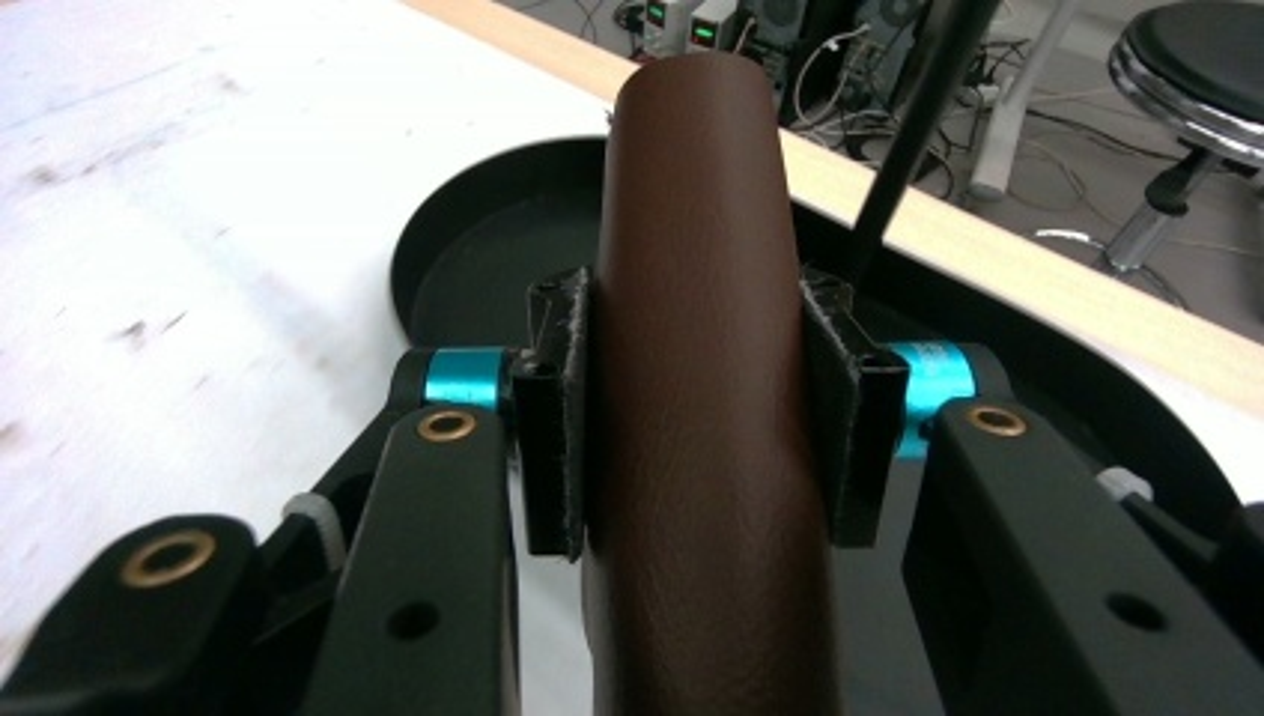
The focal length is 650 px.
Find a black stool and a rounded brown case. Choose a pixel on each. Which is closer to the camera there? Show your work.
Black stool: at (1202, 58), depth ≈ 70.5 cm
Rounded brown case: at (702, 389), depth ≈ 8.9 cm
Comparison: 8.9 < 70.5
Answer: rounded brown case
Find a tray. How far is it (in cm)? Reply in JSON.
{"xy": [478, 237], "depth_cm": 28.3}
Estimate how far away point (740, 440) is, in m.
0.09
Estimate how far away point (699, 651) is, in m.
0.08
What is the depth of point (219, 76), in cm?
35.6
